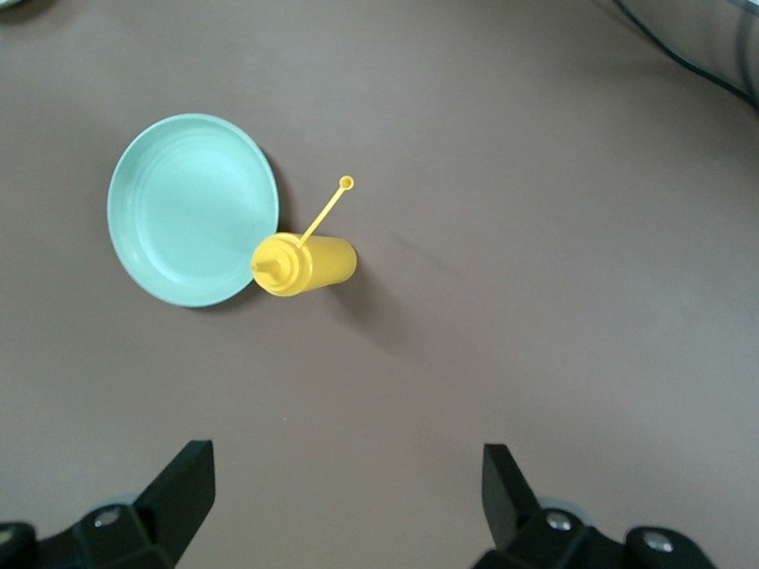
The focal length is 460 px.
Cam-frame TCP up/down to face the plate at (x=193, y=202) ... up
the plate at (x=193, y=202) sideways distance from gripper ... left: 191 millimetres
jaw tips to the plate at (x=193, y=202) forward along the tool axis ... 350 millimetres
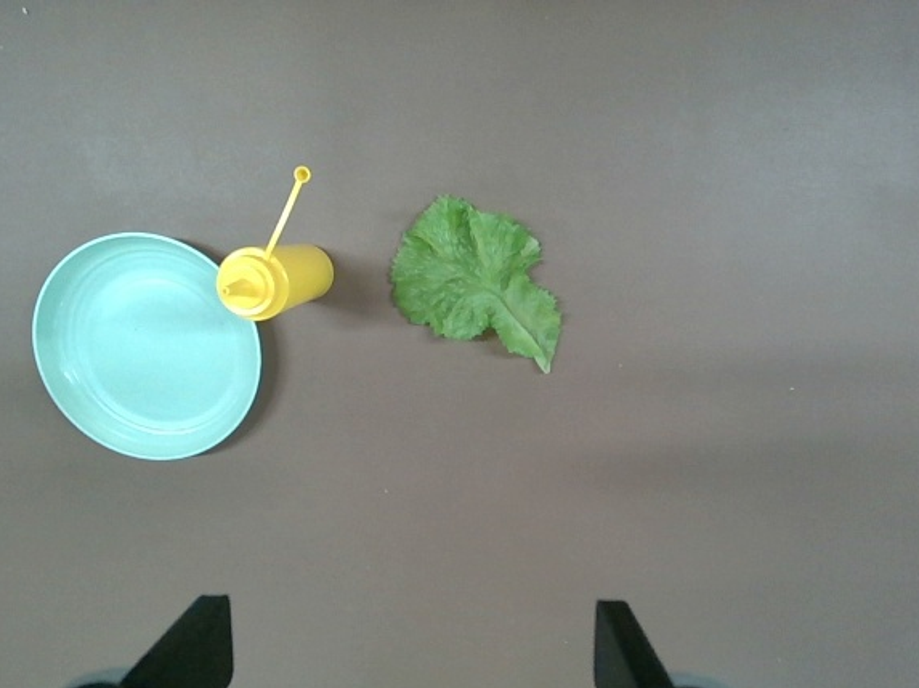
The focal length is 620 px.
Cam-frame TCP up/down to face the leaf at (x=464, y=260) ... up
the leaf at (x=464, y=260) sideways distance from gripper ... right: 19 millimetres
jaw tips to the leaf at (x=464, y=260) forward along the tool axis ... 378 millimetres
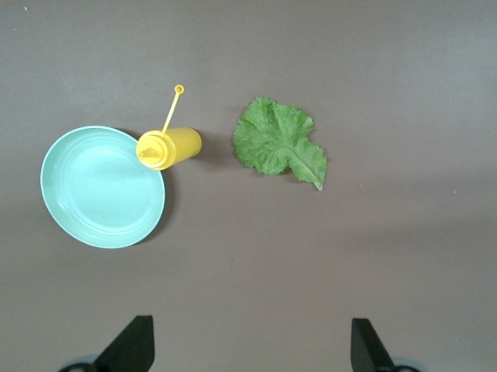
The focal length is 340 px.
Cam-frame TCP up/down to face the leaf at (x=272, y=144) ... up
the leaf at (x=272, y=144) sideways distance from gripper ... right: 6 millimetres
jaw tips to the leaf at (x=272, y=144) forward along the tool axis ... 380 millimetres
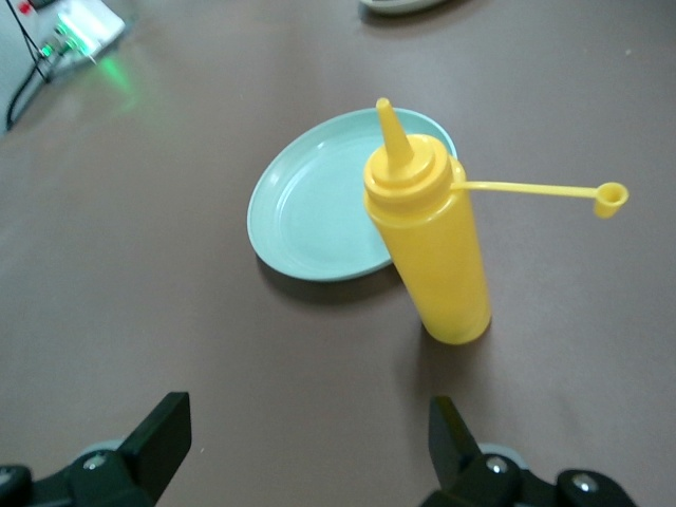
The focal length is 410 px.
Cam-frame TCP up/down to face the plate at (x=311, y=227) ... up
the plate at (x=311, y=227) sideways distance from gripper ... left: 14 millimetres
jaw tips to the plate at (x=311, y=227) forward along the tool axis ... 222 millimetres
